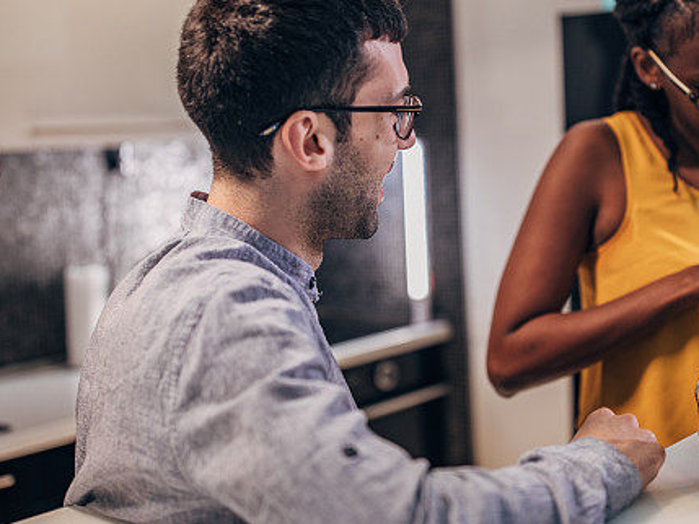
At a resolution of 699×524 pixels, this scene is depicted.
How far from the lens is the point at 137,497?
108cm

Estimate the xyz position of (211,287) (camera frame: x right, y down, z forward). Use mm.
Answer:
(-119, 22, 949)

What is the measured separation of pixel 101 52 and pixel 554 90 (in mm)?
1295

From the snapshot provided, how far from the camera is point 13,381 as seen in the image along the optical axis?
2912 millimetres

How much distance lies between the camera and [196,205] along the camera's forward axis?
1.14m

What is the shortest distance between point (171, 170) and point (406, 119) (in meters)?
2.25

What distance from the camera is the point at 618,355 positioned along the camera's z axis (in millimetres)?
1669

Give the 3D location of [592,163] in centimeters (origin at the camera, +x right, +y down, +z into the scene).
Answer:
(38, -15, 166)

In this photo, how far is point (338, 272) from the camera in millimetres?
3792

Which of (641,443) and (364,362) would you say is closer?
(641,443)

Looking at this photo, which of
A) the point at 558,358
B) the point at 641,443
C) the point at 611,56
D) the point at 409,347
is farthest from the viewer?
the point at 409,347

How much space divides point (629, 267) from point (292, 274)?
2.30 feet

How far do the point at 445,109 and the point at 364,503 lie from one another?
2.71 m

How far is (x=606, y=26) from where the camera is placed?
109 inches

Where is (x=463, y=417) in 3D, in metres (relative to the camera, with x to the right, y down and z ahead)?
(0.37, 0.50, 3.49)

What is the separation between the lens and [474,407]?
3.46 meters

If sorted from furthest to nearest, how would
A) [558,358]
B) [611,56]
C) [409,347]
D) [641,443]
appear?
[409,347], [611,56], [558,358], [641,443]

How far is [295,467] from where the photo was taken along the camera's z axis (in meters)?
0.85

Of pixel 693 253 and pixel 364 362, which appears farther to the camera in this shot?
pixel 364 362

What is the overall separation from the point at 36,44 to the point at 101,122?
0.80ft

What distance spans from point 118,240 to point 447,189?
1.03 meters

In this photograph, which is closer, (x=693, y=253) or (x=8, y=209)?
(x=693, y=253)

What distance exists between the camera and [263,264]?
42.7 inches
